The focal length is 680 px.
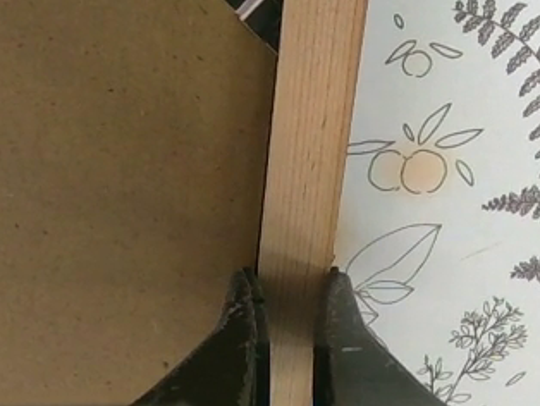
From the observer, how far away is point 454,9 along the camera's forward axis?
13.7 cm

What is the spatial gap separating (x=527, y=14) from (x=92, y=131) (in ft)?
0.312

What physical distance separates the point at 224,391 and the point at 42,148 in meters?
0.087

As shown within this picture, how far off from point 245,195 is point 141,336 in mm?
46

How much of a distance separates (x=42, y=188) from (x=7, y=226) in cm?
1.3

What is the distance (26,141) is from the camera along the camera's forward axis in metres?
0.149

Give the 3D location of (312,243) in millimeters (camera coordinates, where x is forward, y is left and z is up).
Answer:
(147, -9, -9)

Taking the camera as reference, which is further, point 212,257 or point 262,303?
point 212,257

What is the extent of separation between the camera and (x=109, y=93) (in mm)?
144

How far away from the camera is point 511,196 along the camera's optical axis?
0.496 ft

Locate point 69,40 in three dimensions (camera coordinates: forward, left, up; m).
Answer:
(0.140, 0.041, 0.033)

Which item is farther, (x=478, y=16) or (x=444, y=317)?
(x=444, y=317)

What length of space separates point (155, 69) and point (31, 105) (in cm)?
2.8

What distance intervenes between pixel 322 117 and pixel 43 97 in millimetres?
59

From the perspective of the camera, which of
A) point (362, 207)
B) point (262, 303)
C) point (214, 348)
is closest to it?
point (214, 348)

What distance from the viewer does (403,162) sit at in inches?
5.90

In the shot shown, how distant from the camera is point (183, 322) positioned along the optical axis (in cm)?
16.7

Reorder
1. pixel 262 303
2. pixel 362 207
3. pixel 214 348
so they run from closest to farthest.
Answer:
pixel 214 348
pixel 262 303
pixel 362 207

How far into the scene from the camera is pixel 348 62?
132 millimetres

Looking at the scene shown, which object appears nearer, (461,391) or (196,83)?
(196,83)

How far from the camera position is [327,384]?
8.5 centimetres

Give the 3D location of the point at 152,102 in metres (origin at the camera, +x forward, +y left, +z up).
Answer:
(0.145, 0.025, 0.021)

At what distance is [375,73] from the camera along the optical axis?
143mm
